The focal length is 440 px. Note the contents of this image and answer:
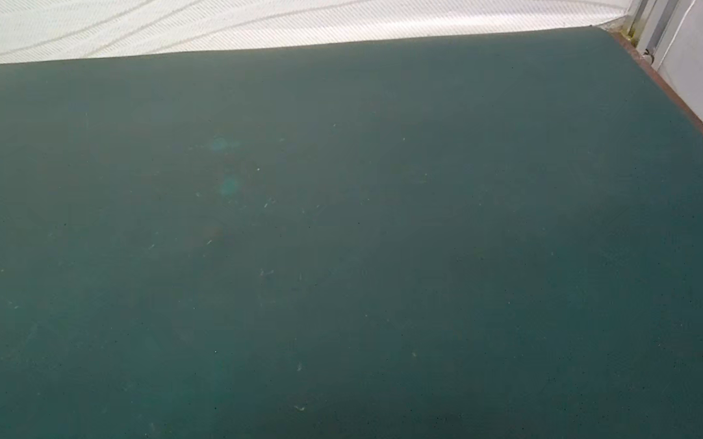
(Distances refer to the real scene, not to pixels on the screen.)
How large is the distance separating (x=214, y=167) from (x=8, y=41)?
0.926 ft

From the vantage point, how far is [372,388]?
0.185m

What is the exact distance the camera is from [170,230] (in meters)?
0.249

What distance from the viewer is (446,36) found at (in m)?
0.435

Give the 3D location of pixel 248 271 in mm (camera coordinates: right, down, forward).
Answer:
(-56, 26, 229)

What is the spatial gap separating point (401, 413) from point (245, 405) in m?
0.066

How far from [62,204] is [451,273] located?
0.240 meters

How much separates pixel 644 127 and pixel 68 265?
1.241 ft

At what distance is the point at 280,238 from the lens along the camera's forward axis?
0.811 ft

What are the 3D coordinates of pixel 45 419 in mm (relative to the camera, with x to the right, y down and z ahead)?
(-132, 80, 166)

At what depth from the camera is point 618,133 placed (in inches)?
12.85

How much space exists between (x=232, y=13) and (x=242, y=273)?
270mm

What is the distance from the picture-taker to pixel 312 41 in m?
0.425

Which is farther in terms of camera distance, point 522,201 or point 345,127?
point 345,127

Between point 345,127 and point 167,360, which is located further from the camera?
point 345,127

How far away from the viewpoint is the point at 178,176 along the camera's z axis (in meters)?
0.284

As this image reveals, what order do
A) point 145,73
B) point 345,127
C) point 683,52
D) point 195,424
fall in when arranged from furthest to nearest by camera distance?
point 683,52
point 145,73
point 345,127
point 195,424

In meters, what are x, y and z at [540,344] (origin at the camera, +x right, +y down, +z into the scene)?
(0.085, 0.054, 0.206)

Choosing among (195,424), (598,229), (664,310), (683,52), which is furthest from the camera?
(683,52)

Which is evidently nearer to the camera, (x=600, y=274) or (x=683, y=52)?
(x=600, y=274)

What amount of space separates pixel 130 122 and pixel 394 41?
0.242 metres

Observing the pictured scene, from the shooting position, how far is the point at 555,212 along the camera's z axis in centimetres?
27.0

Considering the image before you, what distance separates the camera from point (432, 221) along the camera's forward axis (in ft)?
0.854
